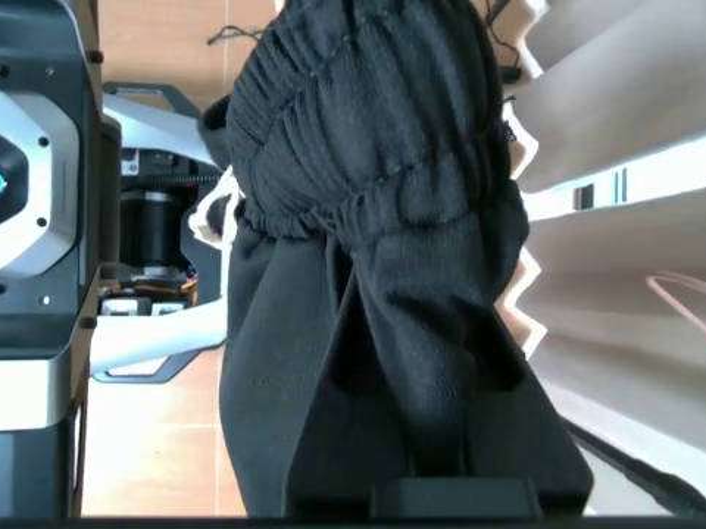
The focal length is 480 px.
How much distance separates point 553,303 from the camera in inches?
46.76

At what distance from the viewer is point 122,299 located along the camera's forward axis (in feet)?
3.29

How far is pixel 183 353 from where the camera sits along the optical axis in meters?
0.98

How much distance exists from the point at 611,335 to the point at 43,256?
955mm

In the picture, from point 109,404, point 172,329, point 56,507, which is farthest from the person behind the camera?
point 109,404

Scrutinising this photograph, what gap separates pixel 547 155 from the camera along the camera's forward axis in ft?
3.73

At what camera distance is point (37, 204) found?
0.37 meters

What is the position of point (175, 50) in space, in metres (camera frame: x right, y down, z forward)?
(-0.444, -0.539, 1.204)

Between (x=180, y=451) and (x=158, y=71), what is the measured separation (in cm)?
97.9

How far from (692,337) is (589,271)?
0.35m

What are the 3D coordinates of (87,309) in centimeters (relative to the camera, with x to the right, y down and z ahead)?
(-22.3, 3.8, 40.6)

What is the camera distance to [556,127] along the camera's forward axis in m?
1.07

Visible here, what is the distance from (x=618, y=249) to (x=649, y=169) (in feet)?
0.58

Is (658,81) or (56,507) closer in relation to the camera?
(56,507)

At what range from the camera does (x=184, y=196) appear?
38.92 inches

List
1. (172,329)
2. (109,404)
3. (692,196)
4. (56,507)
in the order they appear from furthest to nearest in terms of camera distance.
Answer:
(109,404) → (172,329) → (692,196) → (56,507)

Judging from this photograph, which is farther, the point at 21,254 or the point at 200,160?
the point at 200,160

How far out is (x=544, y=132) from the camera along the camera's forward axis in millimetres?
1134

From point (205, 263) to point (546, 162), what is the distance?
83.5cm

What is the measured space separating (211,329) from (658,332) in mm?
828

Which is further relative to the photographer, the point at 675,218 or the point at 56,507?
the point at 675,218

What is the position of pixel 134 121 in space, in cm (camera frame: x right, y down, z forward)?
(-42.1, -27.7, 92.9)

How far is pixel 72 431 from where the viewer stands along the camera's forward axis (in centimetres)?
37.1
